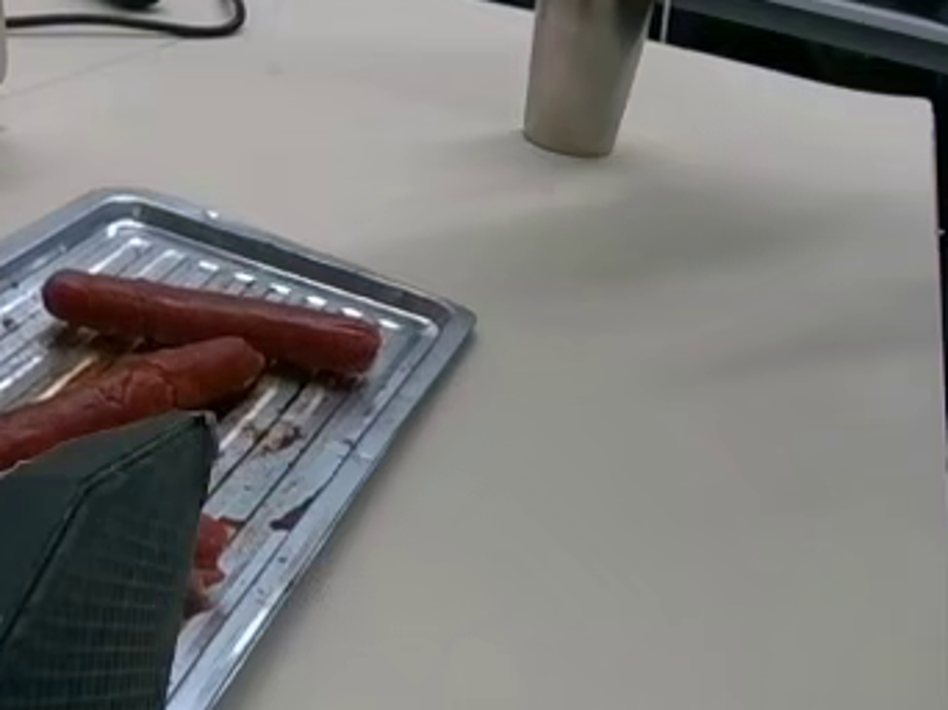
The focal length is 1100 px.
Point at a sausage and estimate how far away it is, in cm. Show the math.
Position in the image: (137, 309)
Edges: (42, 291), (378, 351)
Size in pixels = sqrt((378 - 42)^2 + (351 - 291)^2) = 341 px
Real size ≈ 9.4 cm
Depth = focal length * real size / size in pixels = 1100 * 9.4 / 341 = 30.3 cm
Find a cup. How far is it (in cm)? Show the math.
Position in the image: (594, 23)
Edges: (534, 47), (636, 74)
Size in pixels = sqrt((636 - 534)^2 + (74 - 47)^2) = 106 px
Real size ≈ 5.0 cm
Depth = focal length * real size / size in pixels = 1100 * 5.0 / 106 = 51.9 cm
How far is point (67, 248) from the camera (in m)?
0.351
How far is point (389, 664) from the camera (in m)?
0.229
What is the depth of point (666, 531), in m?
0.288
